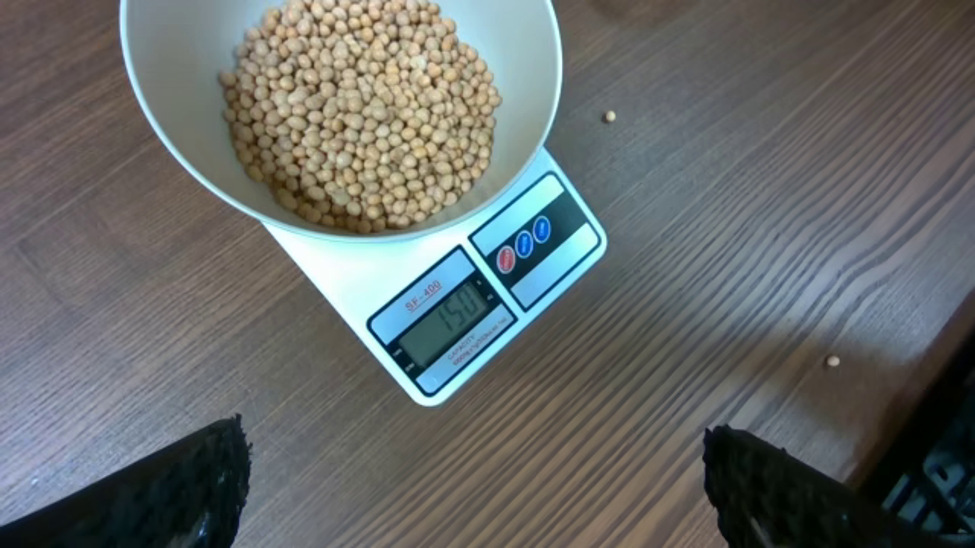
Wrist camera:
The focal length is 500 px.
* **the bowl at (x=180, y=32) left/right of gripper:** left
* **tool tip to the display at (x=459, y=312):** 182 mm
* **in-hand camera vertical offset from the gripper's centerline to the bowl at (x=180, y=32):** 73 mm up
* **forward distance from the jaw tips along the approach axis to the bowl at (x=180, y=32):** 152 mm
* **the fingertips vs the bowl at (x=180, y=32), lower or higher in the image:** lower
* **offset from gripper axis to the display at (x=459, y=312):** 16 mm left, 68 mm down
